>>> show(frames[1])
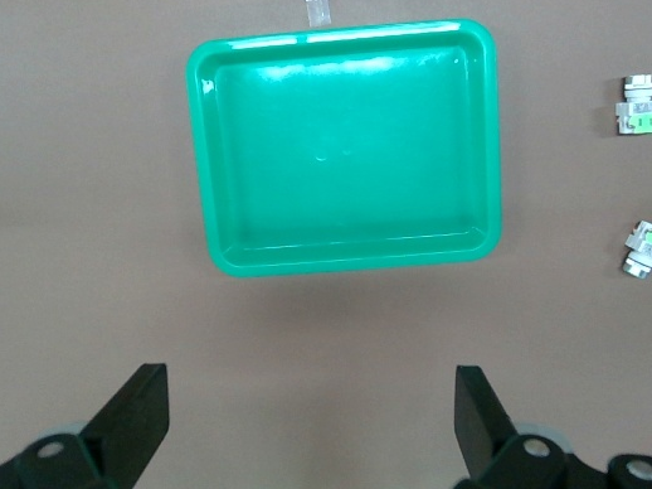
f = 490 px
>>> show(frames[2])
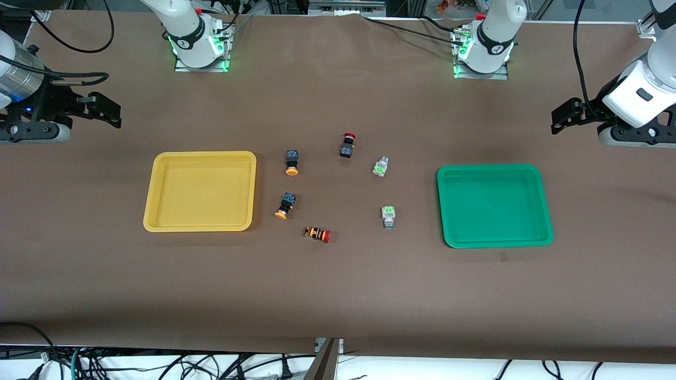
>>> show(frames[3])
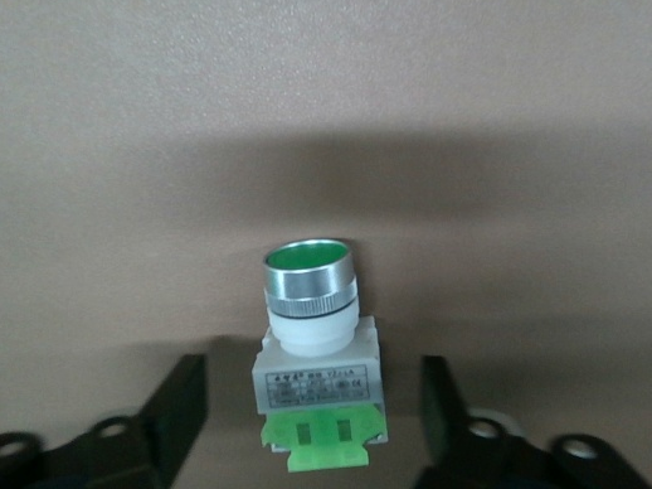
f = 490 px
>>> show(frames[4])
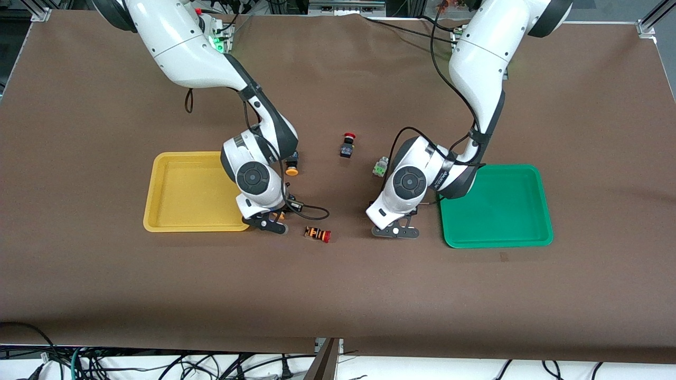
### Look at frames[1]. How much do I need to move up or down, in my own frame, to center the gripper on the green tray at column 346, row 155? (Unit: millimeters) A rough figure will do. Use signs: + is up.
+69

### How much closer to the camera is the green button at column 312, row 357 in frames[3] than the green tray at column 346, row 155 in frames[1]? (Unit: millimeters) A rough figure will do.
420

